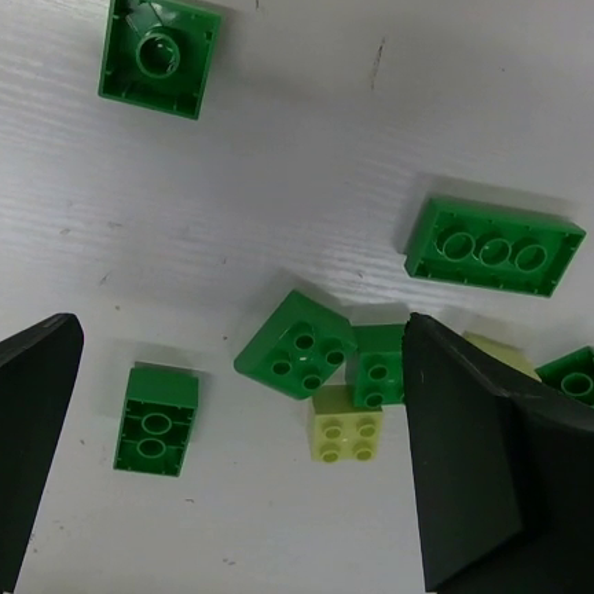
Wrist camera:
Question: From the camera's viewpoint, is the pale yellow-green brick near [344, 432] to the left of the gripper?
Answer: no

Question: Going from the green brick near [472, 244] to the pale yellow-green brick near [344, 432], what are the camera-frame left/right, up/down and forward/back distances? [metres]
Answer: 0.043 m left, 0.085 m down, 0.040 m forward

